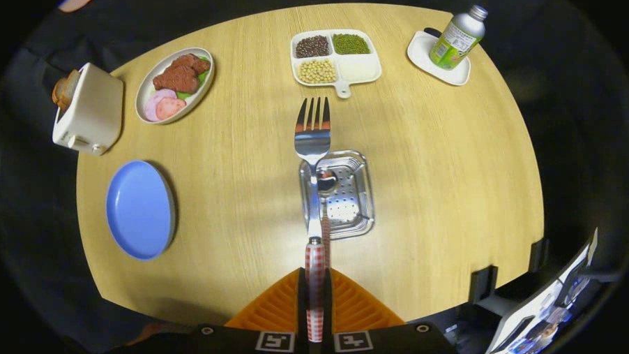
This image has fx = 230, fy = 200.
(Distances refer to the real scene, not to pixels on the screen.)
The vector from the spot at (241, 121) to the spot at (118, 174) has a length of two hundred ninety-three millimetres.
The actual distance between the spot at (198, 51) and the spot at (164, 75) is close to ninety-five millimetres.
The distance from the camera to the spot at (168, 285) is three hundred twenty-five millimetres.
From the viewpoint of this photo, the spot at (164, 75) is three hundred sixty-seven millimetres away.
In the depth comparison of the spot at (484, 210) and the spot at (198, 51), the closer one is the spot at (484, 210).
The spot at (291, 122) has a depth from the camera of three hundred fifty-three millimetres.
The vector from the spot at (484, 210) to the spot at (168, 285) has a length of six hundred millimetres.
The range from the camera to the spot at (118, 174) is three hundred thirty-seven millimetres.
